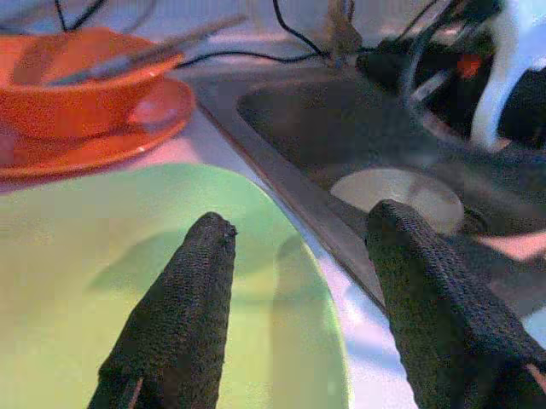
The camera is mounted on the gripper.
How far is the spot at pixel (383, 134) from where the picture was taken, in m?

0.603 m

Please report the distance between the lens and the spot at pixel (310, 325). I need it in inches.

5.6 in

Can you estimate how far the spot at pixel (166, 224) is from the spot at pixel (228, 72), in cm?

33.0 cm

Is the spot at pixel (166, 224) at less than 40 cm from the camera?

yep

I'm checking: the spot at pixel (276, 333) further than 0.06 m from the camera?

yep

